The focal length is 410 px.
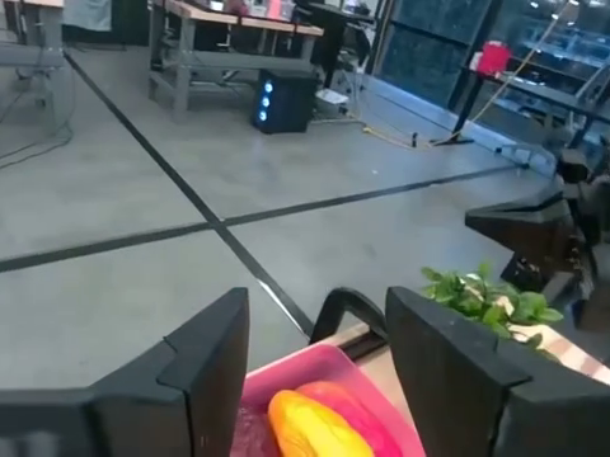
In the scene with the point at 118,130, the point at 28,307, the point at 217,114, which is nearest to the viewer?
the point at 28,307

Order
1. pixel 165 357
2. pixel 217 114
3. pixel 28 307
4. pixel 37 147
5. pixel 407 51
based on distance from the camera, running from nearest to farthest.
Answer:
pixel 165 357
pixel 28 307
pixel 37 147
pixel 217 114
pixel 407 51

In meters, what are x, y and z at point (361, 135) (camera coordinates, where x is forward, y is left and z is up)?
(4.404, -0.590, 0.988)

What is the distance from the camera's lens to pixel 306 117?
12.720ft

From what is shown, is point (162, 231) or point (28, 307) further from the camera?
point (162, 231)

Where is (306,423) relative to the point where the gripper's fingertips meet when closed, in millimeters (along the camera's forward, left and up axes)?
(212, 3, -134)

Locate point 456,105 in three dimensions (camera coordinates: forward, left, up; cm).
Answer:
(505.0, -182.1, 147.7)

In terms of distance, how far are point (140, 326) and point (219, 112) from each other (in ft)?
9.281

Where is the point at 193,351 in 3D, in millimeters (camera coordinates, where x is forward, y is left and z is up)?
(68, 19, -21)

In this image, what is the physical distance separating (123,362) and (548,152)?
4495 mm

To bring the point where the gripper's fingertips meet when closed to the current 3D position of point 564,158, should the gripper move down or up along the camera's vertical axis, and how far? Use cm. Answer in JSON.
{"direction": "up", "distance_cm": 8.4}

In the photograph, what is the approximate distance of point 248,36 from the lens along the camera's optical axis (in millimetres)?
3530

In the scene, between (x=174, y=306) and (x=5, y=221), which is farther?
(x=5, y=221)

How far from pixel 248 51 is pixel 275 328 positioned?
9.077 ft

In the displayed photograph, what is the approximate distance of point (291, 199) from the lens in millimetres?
2748

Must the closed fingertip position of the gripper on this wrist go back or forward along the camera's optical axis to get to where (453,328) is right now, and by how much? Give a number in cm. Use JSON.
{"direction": "back", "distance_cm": 3.0}

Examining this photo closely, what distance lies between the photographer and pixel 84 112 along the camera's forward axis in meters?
3.169

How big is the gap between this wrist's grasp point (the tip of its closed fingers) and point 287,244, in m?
2.175

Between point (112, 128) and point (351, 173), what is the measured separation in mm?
1888

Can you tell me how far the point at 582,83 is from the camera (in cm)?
403.0

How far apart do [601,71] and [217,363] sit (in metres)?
4.943

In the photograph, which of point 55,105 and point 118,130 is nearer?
point 55,105

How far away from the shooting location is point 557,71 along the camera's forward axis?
164.69 inches

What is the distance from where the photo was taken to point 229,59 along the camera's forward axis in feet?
11.150

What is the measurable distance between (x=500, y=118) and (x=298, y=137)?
243.9 cm

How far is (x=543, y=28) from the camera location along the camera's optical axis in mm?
4253

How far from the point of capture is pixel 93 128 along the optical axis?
2.933 meters
